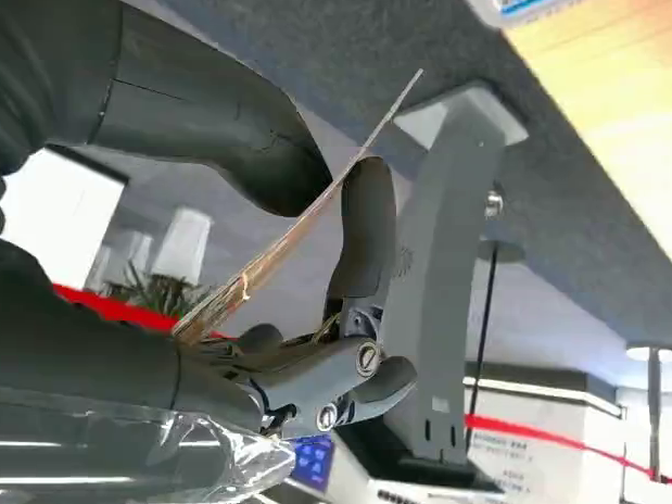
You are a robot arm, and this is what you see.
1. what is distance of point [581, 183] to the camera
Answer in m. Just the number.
1.68
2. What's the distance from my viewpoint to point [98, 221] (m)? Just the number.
2.37
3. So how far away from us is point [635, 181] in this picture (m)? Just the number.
0.31
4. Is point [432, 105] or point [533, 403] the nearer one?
point [432, 105]
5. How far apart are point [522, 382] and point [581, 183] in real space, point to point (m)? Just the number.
3.58
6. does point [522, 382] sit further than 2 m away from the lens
Yep.
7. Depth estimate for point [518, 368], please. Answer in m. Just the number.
4.89
